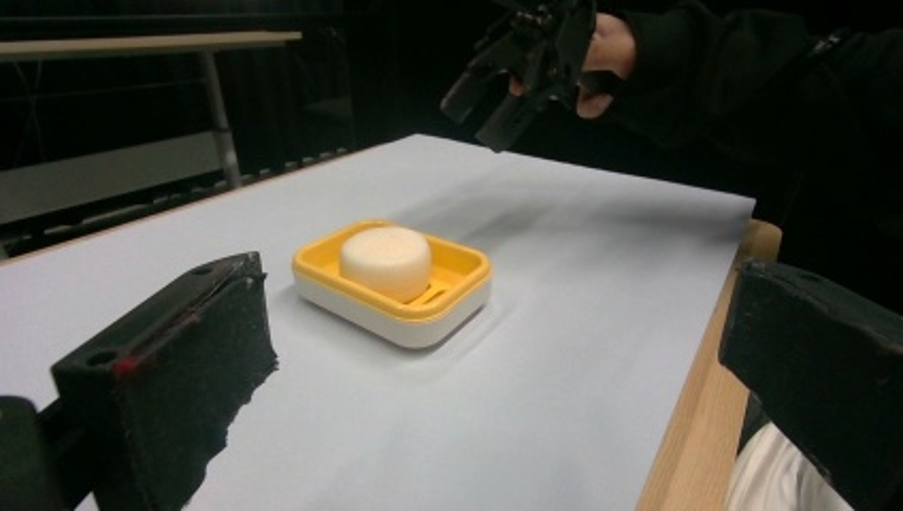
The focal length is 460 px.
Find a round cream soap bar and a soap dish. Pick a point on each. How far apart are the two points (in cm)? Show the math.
Round cream soap bar: pixel (386, 258), depth ~ 31.2 cm
Soap dish: pixel (416, 324), depth ~ 28.1 cm
Offset across the image ~ 4.6 cm
Depth offset = 31.2 - 28.1 = 3.1 cm
Straight-line distance = sqrt(offset across the image**2 + depth offset**2) = sqrt(4.6**2 + 3.1**2) = 5.5 cm
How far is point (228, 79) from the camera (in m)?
2.080
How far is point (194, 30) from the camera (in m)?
1.286
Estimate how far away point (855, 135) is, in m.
0.359
